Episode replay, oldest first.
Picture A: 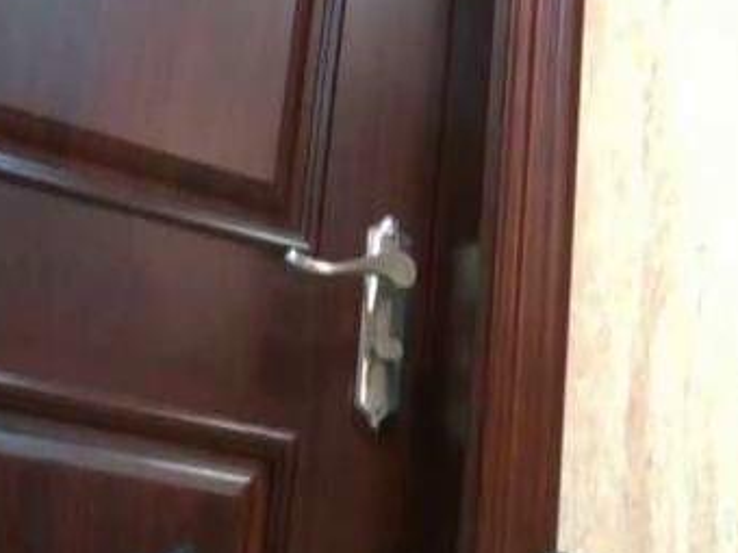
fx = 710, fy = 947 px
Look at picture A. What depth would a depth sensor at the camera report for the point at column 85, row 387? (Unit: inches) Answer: 21.9
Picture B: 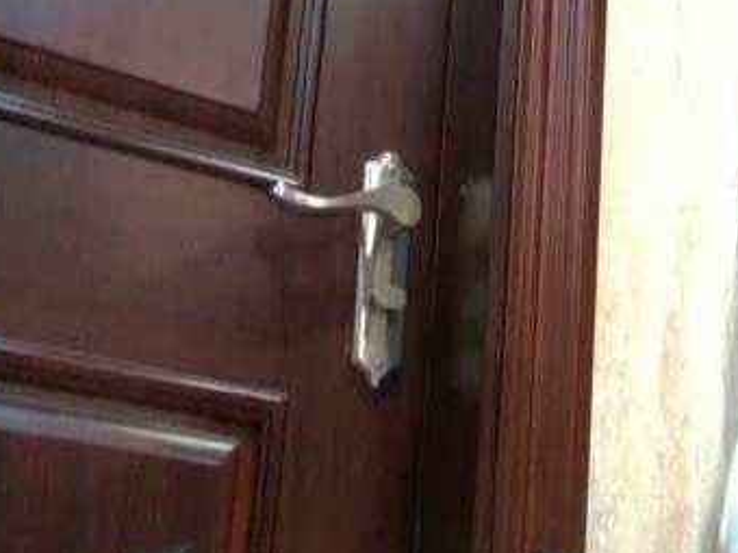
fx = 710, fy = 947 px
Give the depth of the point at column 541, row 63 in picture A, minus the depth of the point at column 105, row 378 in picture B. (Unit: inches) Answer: 4.5
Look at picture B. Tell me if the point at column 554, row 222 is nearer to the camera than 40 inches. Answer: yep
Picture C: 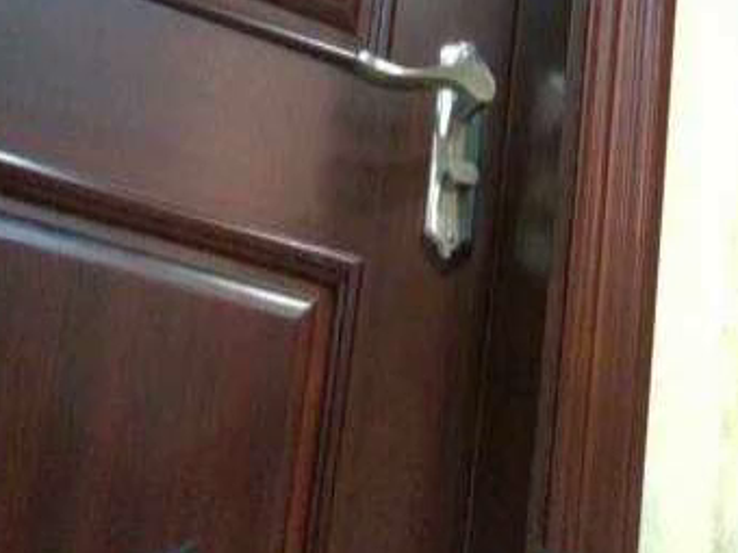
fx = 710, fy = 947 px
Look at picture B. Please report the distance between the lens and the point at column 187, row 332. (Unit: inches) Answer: 20.3
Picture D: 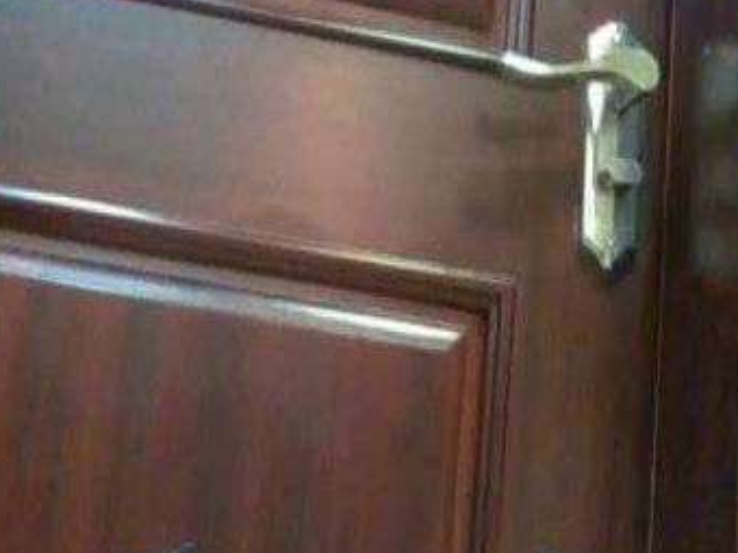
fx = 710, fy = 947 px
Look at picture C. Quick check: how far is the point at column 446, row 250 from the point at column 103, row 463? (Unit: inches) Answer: 11.7
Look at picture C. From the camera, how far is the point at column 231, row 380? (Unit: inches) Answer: 21.0
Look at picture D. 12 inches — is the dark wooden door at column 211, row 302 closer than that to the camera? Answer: nope
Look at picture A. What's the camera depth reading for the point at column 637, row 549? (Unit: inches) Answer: 22.9
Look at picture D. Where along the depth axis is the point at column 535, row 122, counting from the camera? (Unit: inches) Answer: 21.6
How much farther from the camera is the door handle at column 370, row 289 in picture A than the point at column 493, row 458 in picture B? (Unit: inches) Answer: 6.4
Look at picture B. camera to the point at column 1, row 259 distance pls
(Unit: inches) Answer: 18.9
